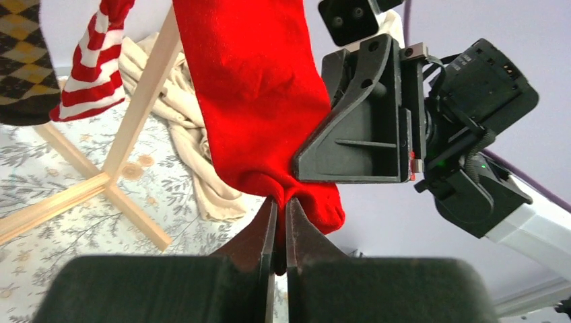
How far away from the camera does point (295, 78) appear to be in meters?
0.150

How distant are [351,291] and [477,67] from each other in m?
0.263

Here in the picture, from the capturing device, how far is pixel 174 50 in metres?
0.305

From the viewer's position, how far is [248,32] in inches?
5.56

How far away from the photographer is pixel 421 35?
540mm

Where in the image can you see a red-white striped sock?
(94,75)

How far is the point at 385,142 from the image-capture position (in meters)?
0.187

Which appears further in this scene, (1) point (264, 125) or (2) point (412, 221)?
(2) point (412, 221)

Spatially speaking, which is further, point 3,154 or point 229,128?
point 3,154

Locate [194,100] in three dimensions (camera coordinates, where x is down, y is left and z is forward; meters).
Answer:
(-0.145, 0.208, 0.651)

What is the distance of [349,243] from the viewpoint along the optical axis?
772 mm

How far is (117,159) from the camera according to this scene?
0.400m

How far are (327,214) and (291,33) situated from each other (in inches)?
3.76

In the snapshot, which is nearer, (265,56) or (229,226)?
(265,56)

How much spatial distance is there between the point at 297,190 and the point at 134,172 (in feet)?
1.491

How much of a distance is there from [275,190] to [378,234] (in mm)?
668

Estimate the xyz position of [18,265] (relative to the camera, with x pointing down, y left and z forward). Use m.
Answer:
(0.116, 0.308, 0.329)

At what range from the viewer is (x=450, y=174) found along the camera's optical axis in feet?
0.823
